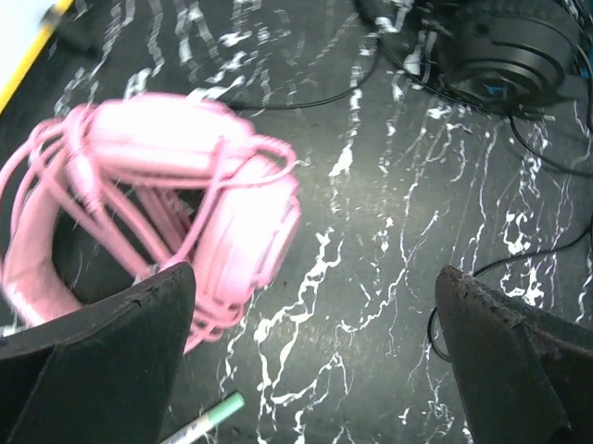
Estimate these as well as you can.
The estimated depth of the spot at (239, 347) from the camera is 0.346 m.
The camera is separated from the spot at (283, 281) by 0.349 m.
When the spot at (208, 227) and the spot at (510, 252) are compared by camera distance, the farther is the spot at (510, 252).
